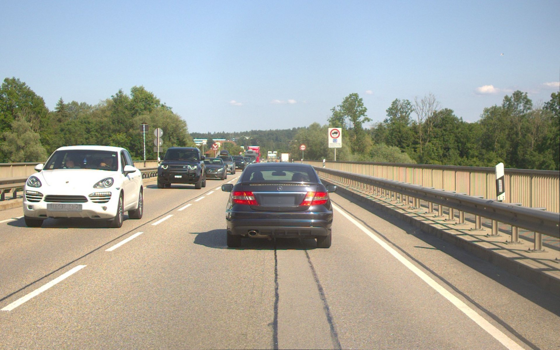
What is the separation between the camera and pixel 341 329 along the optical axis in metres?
8.57

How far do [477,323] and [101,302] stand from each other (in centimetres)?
370

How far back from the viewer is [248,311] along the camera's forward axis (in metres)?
9.46

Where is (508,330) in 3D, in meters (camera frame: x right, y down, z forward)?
(1.97, 1.36, 8.55)

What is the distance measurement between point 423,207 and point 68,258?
12.5 meters

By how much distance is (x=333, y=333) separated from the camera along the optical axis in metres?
8.34

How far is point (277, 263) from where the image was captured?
44.8 ft

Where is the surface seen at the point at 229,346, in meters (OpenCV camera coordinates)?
(-0.38, 1.36, 7.80)

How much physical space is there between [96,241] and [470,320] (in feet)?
29.1

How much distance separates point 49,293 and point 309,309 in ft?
9.42

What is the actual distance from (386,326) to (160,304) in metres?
2.39

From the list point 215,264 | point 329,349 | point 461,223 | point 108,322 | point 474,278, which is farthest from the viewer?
point 461,223

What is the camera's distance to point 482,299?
10.4 meters

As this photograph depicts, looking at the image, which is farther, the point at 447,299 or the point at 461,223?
the point at 461,223

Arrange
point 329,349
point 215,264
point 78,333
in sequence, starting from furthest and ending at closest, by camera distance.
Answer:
1. point 215,264
2. point 78,333
3. point 329,349

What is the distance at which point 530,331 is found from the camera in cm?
852

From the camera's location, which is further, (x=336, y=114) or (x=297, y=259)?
(x=336, y=114)

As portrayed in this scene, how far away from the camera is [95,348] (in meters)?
7.65

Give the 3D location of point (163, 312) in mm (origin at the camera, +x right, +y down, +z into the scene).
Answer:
(-1080, 1319, 9419)

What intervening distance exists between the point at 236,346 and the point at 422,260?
6.81 metres

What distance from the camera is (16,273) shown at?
12.3 meters

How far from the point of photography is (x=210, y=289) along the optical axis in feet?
36.1

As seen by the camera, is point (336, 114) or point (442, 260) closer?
point (442, 260)
